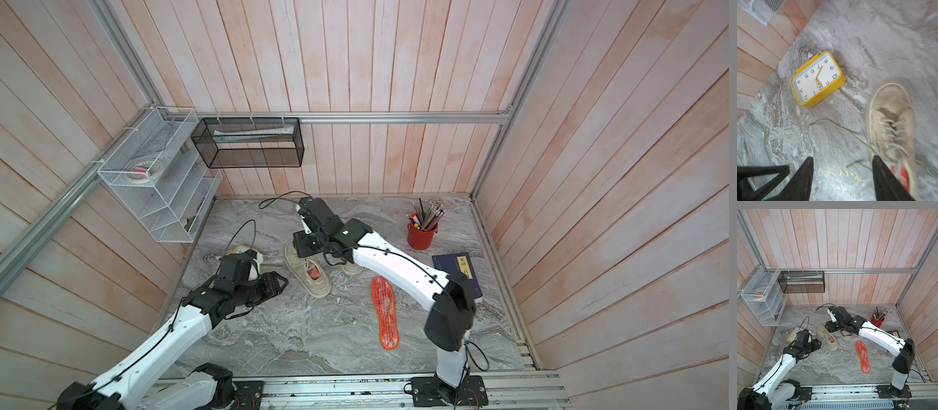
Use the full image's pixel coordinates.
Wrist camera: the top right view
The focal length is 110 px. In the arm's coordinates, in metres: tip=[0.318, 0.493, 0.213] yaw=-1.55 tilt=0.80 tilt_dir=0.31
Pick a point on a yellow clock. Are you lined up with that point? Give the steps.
Yellow clock: at (817, 80)
Spot straight below the gripper: (867, 145)
Error right in the image ≈ -0.126 m
Error up in the image ≈ 0.162 m
Image right, in the arm's axes = (cos(yaw), sin(yaw)) = (cos(-1.55), sin(-1.55)) = (0.021, -1.000)
Image up, in the arm's axes = (-sin(yaw), cos(yaw)) = (1.000, 0.021)
Move = error right × image right + error up × image up = -0.126 × (0.021, -1.000) + 0.162 × (1.000, 0.021) = (0.159, 0.129) m
Goal = tip + move = (0.318, 0.493) + (0.159, 0.129) = (0.477, 0.622) m
Distance to move = √(0.159² + 0.129²) = 0.205 m
Lined up (within 0.02 m)? 0.205 ≥ 0.02, so no
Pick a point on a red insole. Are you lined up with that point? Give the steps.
Red insole: at (902, 174)
Spot straight below the gripper: (867, 145)
Error right in the image ≈ 0.063 m
Error up in the image ≈ -0.036 m
Image right, in the arm's axes = (cos(yaw), sin(yaw)) = (cos(-1.55), sin(-1.55)) = (0.021, -1.000)
Image up, in the arm's axes = (-sin(yaw), cos(yaw)) = (1.000, 0.021)
Move = error right × image right + error up × image up = 0.063 × (0.021, -1.000) + (-0.036) × (1.000, 0.021) = (-0.035, -0.064) m
Goal = tip + move = (0.318, 0.493) + (-0.035, -0.064) = (0.283, 0.429) m
Distance to move = √((-0.035)² + (-0.064)²) = 0.073 m
Lined up (within 0.02 m)? 0.073 ≥ 0.02, so no
